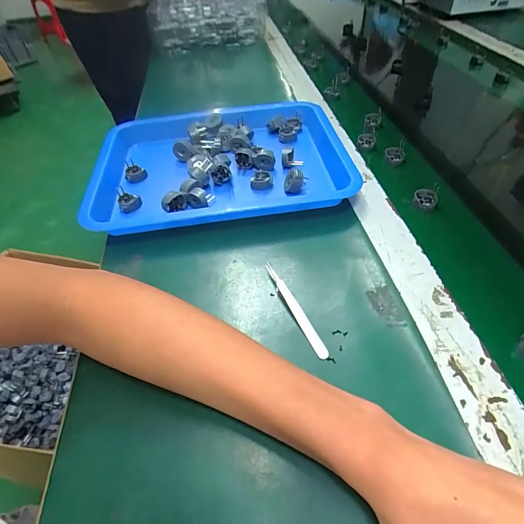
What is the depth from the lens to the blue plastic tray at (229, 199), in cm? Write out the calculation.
Edges: (78, 211), (360, 172)
Physical span across the view ≈ 39.1 cm
Span in pixels = √((360 - 78)² + (211 - 172)²) = 285 px
Focal length ≈ 350 px
Depth = focal length · physical span / span in pixels = 350 · 39.1 / 285 = 48.0 cm
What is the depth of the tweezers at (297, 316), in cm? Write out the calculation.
Edges: (266, 263), (326, 359)
Physical span across the view ≈ 10.5 cm
Span in pixels = √((326 - 266)² + (359 - 263)²) = 113 px
Depth = focal length · physical span / span in pixels = 350 · 10.5 / 113 = 32.5 cm
